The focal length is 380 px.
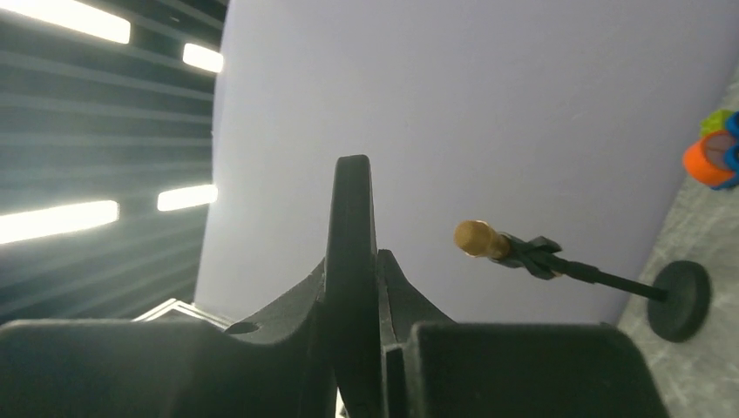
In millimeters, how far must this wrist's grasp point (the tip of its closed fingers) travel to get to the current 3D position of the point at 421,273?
637

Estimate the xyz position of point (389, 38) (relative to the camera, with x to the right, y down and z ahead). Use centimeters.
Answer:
(2.5, -31.2, 69.7)

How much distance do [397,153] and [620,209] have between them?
40.4 centimetres

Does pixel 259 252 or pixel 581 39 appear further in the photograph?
pixel 259 252

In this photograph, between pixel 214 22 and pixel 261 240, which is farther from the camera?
pixel 214 22

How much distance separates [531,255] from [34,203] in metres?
2.330

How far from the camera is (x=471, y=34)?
658 millimetres

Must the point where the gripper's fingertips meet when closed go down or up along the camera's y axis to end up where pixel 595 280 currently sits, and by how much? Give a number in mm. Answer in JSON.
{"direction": "down", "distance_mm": 82}

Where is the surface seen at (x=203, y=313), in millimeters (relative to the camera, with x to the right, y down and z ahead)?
(-429, 263, 933)

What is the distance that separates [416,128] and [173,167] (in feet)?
7.739

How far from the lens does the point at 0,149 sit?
167.4cm

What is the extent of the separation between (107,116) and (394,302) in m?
2.523

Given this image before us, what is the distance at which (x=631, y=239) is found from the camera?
647 mm

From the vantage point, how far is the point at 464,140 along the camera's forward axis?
0.695 m

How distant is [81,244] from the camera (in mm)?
2119

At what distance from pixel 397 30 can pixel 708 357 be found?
656mm

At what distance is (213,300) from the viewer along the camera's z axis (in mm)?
932

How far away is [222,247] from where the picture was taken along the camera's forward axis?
2.934 feet

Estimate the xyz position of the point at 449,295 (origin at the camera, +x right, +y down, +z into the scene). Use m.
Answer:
(0.150, 0.182, 0.777)

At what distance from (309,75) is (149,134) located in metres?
2.033

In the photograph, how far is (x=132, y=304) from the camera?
253.2 cm

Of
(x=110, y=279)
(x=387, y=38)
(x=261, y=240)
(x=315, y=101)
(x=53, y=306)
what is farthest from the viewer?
(x=110, y=279)

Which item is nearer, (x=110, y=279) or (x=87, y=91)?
(x=87, y=91)

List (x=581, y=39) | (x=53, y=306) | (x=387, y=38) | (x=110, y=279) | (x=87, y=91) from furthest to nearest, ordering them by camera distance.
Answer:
(x=110, y=279), (x=53, y=306), (x=87, y=91), (x=387, y=38), (x=581, y=39)

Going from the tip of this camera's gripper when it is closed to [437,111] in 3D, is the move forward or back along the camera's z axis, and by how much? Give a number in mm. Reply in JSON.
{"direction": "forward", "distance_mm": 550}

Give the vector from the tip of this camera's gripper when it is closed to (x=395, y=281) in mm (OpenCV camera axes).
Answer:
(11, 2, -45)

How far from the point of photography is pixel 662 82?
594 mm
